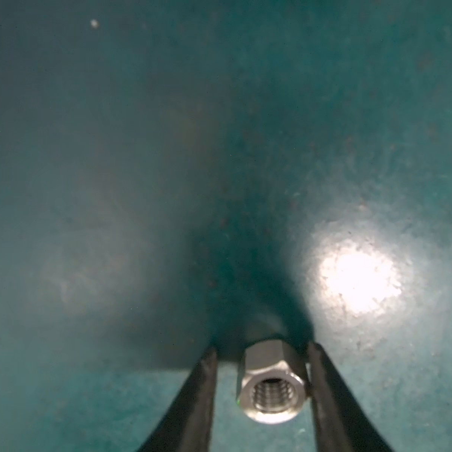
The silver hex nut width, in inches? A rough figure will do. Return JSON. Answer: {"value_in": 1}
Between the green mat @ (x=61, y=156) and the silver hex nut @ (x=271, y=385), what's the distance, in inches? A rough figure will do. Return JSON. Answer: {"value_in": 4}
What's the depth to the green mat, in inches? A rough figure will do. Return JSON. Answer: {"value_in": 3}
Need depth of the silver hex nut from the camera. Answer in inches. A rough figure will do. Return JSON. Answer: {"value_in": 4}
